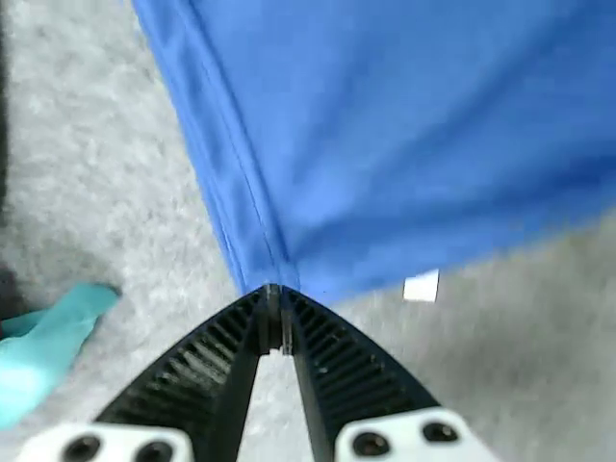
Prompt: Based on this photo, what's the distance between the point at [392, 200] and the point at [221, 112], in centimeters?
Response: approximately 7.7 cm

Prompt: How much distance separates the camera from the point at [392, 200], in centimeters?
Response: approximately 18.1 cm

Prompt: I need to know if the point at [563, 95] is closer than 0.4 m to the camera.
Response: yes

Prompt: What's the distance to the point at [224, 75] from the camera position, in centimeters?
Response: approximately 16.8 cm

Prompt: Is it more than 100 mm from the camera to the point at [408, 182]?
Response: yes

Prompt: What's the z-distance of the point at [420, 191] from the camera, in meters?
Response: approximately 0.179 m

